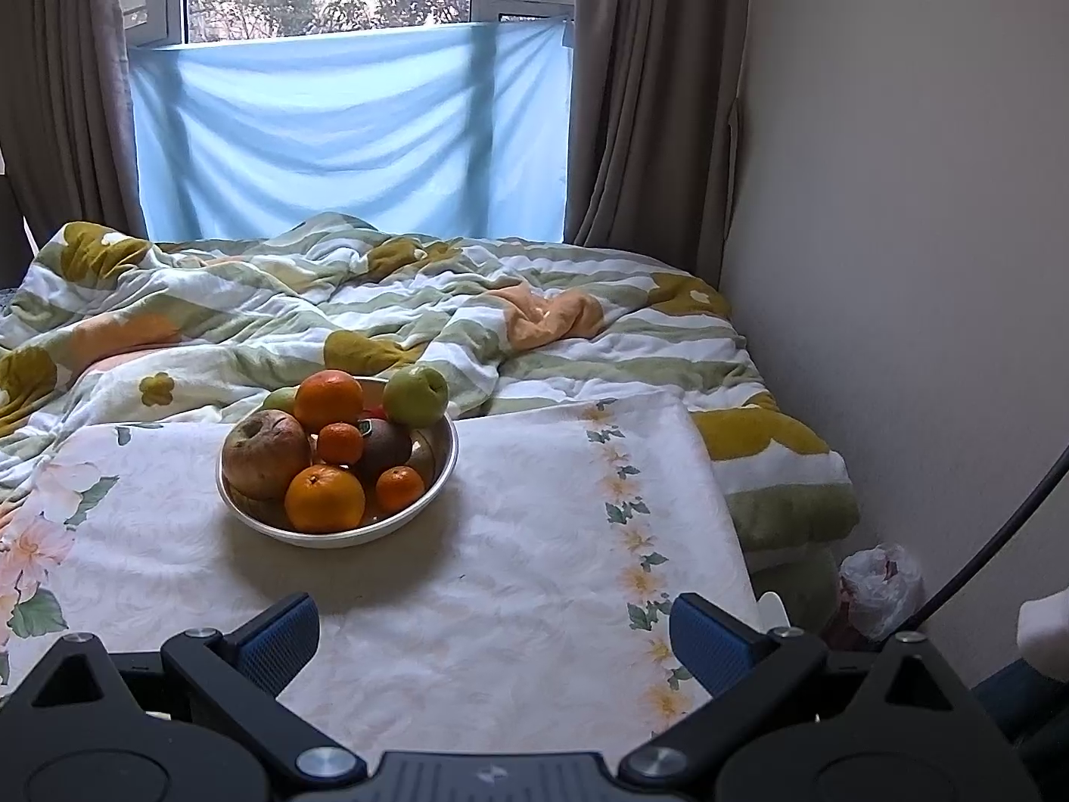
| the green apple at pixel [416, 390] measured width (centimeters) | 5.3 |
